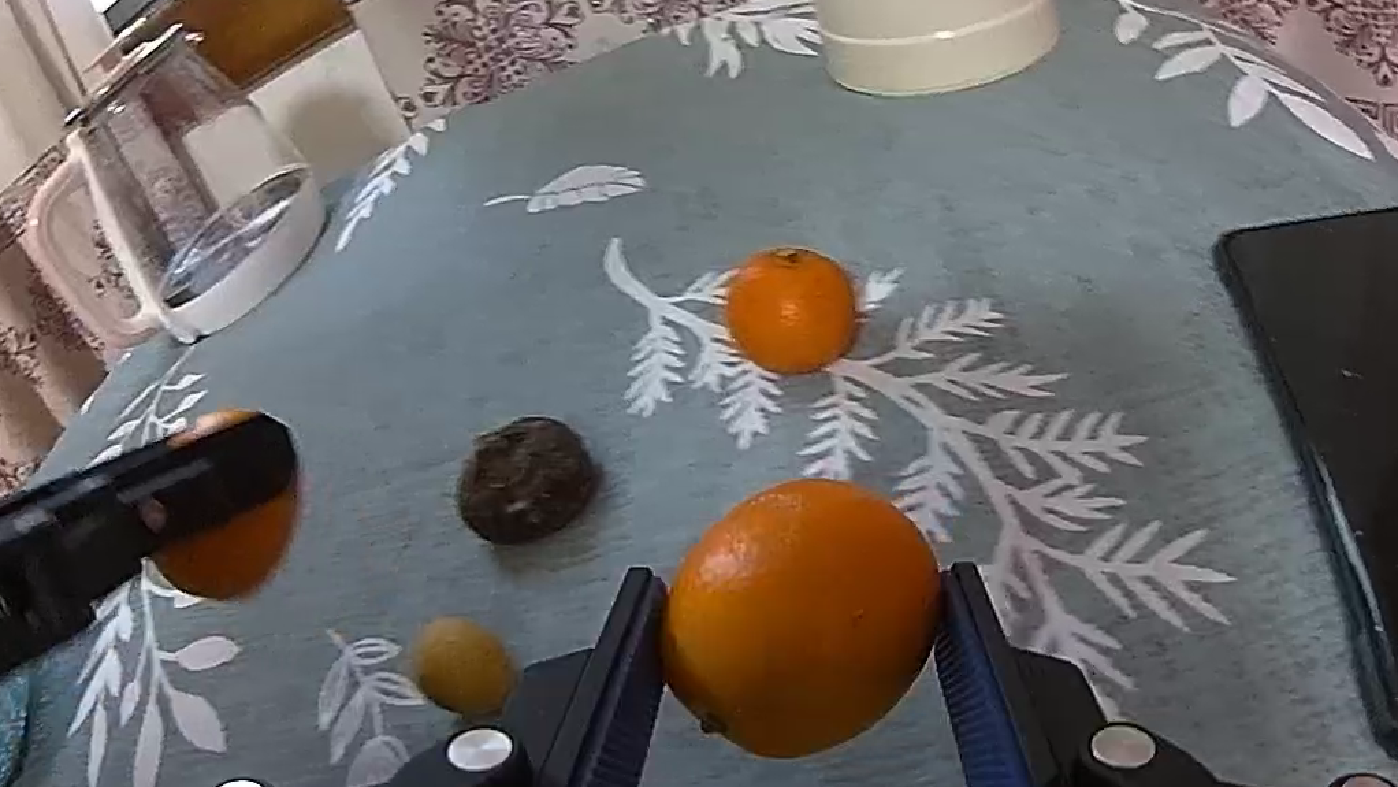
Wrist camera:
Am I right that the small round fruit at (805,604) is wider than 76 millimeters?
No

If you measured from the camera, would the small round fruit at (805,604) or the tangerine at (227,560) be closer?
The small round fruit.

